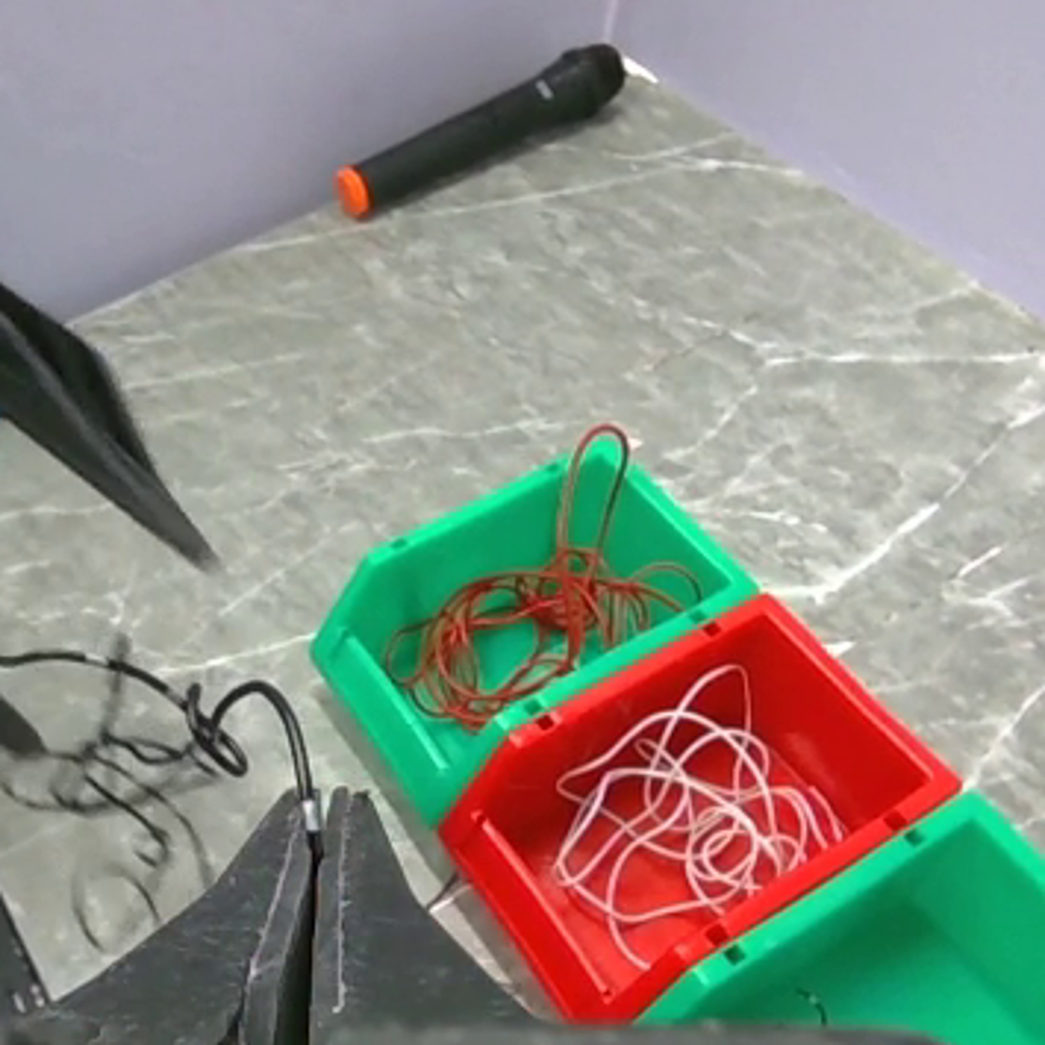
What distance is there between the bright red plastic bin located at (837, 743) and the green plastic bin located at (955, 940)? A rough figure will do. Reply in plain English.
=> The distance separating the bright red plastic bin located at (837, 743) and the green plastic bin located at (955, 940) is roughly 10 cm.
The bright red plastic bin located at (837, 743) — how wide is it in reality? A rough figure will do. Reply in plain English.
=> The physical width of the bright red plastic bin located at (837, 743) comes out to 12 cm.
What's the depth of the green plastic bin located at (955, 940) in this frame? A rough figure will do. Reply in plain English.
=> The green plastic bin located at (955, 940) has a depth from the camera of 49 cm.
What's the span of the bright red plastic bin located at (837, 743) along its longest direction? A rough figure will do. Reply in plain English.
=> The actual length of the bright red plastic bin located at (837, 743) is close to 18 cm.
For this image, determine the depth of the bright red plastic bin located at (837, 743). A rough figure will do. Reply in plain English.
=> Relative to the camera, the bright red plastic bin located at (837, 743) sits at a depth of 51 cm.
